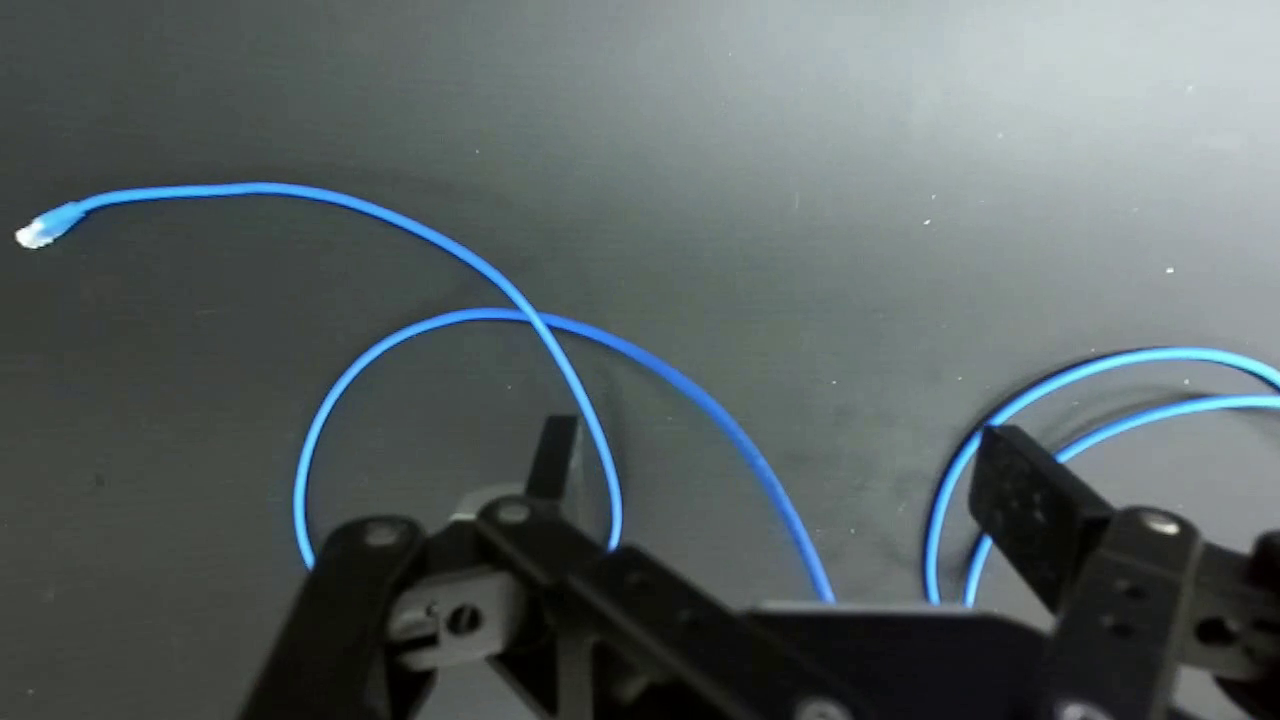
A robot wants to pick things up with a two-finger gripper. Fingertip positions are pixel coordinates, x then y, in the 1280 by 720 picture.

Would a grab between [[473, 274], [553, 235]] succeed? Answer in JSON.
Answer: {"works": false, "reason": "misses"}

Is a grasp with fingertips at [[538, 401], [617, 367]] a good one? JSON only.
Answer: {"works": true}

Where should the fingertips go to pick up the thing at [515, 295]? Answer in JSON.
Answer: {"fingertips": [[530, 346], [569, 320]]}

